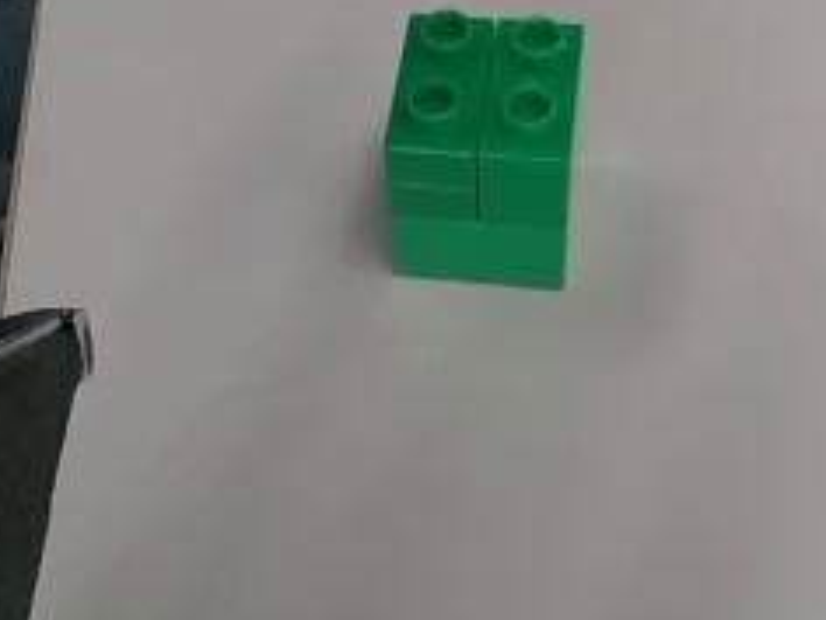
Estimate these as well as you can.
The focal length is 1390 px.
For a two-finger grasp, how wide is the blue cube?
Not found
